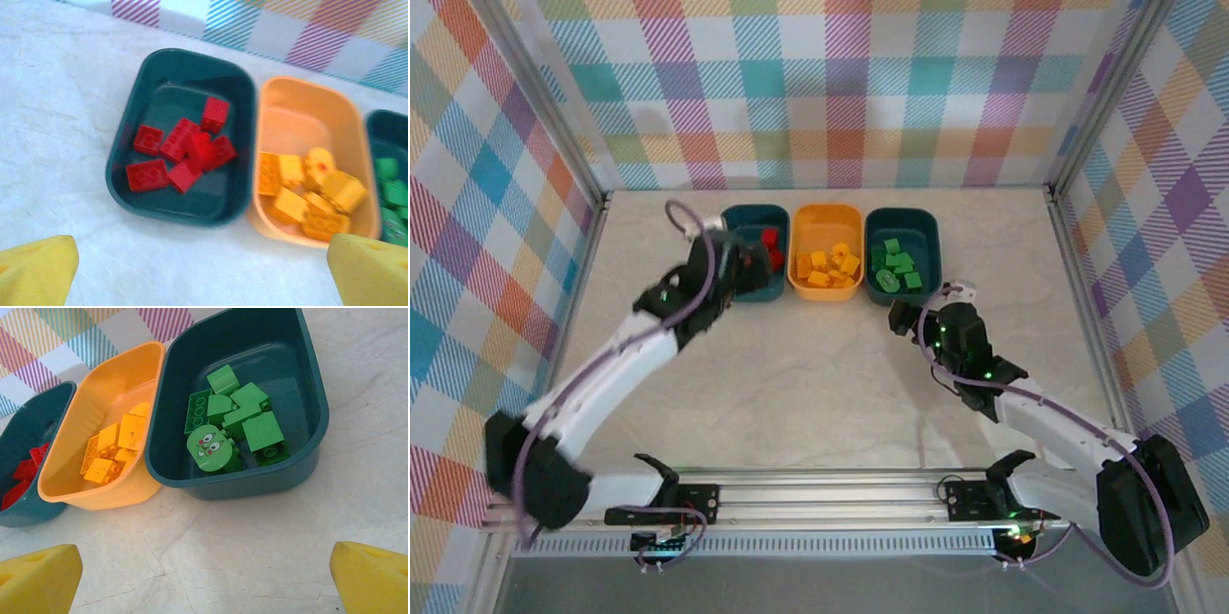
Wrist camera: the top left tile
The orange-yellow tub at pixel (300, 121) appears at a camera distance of 43.3 cm.
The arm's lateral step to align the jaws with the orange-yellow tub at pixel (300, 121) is 17.3 cm right.
